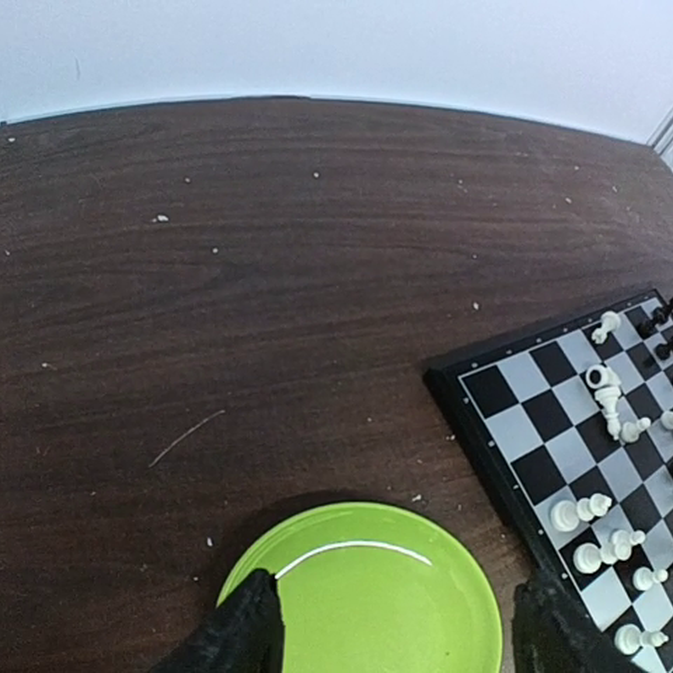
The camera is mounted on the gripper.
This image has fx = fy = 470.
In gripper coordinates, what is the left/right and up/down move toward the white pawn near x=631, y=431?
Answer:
6.7 inches to the right / 3.8 inches down
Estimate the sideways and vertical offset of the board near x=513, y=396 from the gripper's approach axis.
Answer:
3.0 inches to the right / 2.7 inches down
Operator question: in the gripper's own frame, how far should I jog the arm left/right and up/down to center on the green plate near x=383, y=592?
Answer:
0.3 inches to the left / 5.0 inches down
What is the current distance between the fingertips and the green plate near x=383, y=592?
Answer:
6.3 inches
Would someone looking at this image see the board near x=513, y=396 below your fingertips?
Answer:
no
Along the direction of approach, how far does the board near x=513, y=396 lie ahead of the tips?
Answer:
8.1 inches
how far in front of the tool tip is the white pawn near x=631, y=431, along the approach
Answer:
7.8 inches
